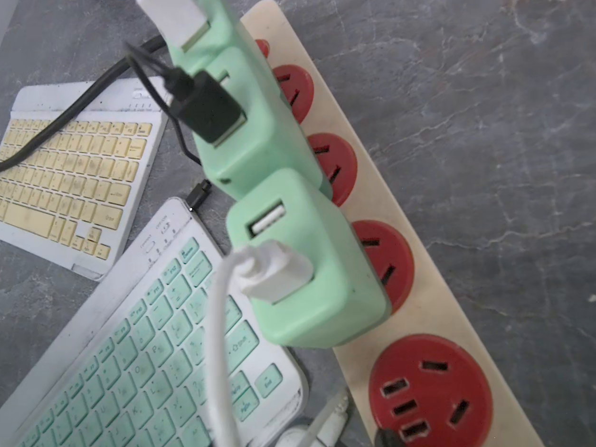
1. Which way should the wrist camera pan, right or left, to bring the larger yellow-keyed keyboard at x=57, y=205 to the middle of the image? Return JSON.
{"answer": "left"}
2. Counting pixel columns from the left edge, does the mint keyboard at x=120, y=439 come before the middle column? Return JSON.
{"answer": "yes"}
